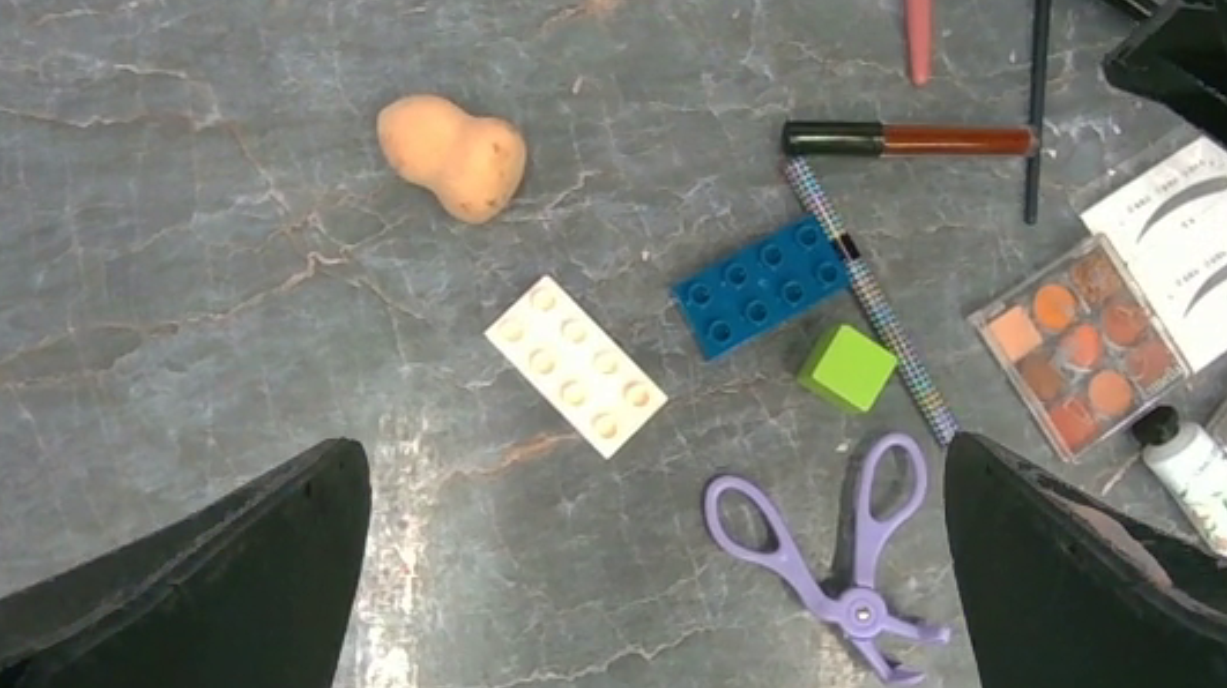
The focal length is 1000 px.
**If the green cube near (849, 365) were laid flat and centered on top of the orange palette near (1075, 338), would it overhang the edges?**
no

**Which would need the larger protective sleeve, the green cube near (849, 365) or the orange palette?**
the orange palette

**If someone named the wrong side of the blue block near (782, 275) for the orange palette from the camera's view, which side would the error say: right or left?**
left

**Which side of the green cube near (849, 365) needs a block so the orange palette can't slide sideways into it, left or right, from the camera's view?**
right

